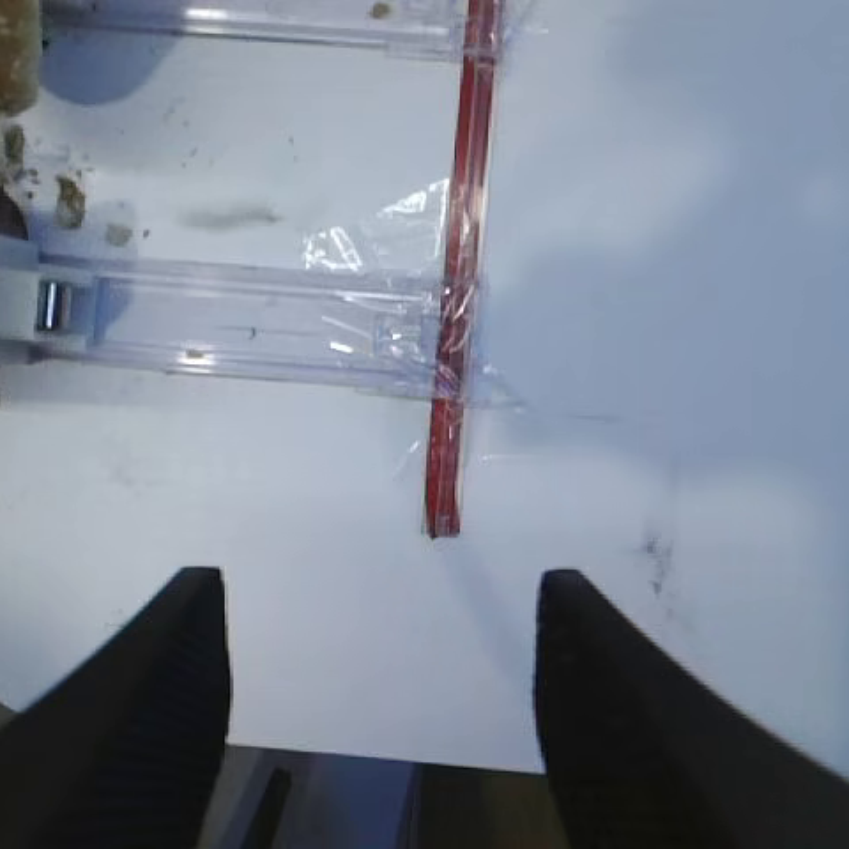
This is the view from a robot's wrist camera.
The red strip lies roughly 21.5 cm from the fingertips.
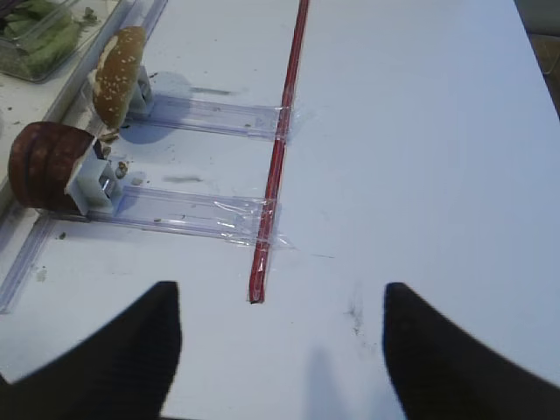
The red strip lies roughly 26.2 cm from the fingertips.
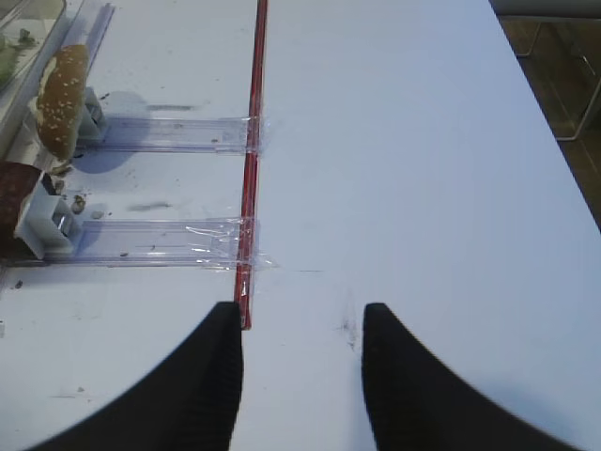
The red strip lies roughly 20.1 cm from the fingertips.
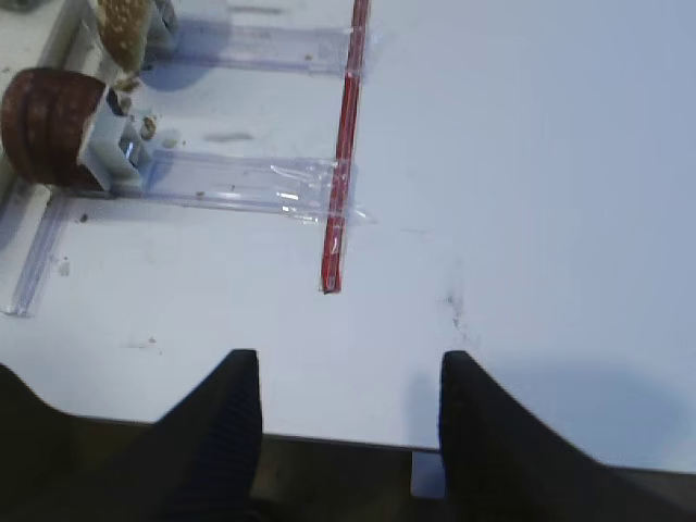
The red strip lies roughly 30.2 cm from the fingertips.
